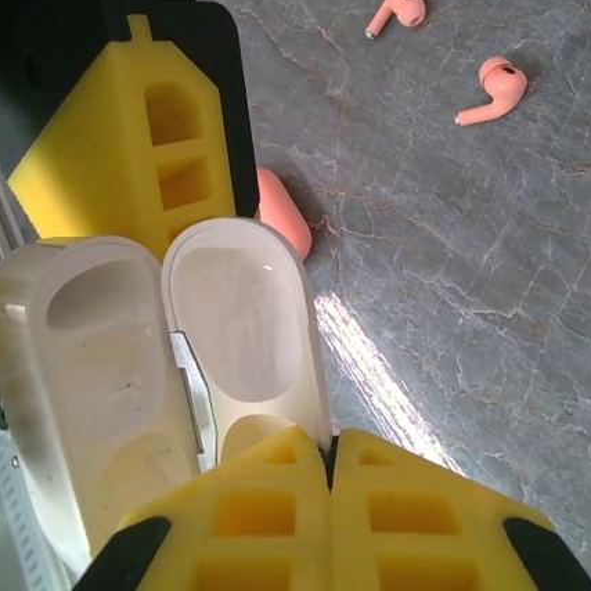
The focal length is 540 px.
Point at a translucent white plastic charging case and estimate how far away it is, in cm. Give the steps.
Pixel: (80, 356)
Edge pixels: (9, 422), (314, 328)
Span in the image = sqrt((314 - 9)^2 + (422 - 328)^2) = 319 px
True span ≈ 4.9 cm
Distance from the camera = focal length * true span / span in the image = 540 * 4.9 / 319 = 8.3 cm
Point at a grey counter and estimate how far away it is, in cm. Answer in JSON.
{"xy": [579, 287], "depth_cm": 20.6}
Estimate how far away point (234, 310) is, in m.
0.08
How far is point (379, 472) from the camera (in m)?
0.07
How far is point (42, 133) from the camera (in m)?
0.10
